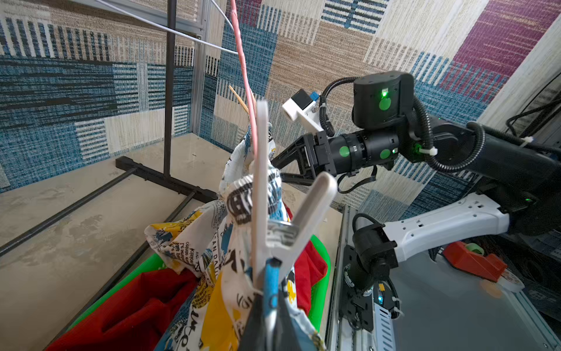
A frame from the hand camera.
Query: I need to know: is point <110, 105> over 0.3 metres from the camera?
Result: Yes
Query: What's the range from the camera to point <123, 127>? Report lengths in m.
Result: Approximately 0.646 metres
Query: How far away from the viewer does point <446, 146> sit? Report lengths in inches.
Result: Approximately 10.6 inches
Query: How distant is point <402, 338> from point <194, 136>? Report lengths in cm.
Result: Approximately 79.3 centimetres
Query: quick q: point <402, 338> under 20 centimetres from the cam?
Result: No
